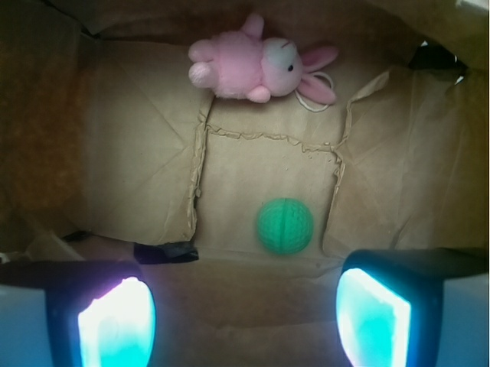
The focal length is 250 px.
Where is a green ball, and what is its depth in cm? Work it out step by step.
Location: (285, 221)
Opposite edges: (285, 198), (285, 254)
Span in pixels = 254 - 198 = 56 px
Real span ≈ 3.9 cm
Distance from the camera = focal length * real span / span in pixels = 250 * 3.9 / 56 = 17.4 cm
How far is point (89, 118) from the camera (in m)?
0.202
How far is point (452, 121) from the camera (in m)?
0.162
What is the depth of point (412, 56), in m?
0.176
